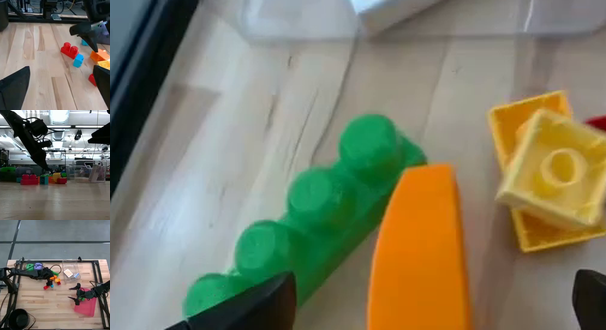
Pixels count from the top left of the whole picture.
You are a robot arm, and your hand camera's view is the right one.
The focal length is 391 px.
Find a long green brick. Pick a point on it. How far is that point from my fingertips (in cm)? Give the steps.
Where the fingertips would meet: at (438, 287), depth ≈ 11.0 cm
Long green brick: at (303, 215), depth ≈ 15.9 cm
Forward = object depth − fingertip depth = 15.9 − 11.0 = 4.9 cm
Right of the fingertips ≈ -5.0 cm
Down from the fingertips ≈ -2.0 cm
Straight-line distance = √(forward² + right² + down²) = √(4.9² + (-5.0)² + (-2.0)²) = 7.3 cm
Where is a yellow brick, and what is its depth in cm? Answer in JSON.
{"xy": [561, 167], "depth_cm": 13.3}
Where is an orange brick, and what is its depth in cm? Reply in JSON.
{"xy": [423, 304], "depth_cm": 14.1}
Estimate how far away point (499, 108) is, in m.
0.16
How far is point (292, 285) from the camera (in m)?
0.11
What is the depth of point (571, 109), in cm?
18.0
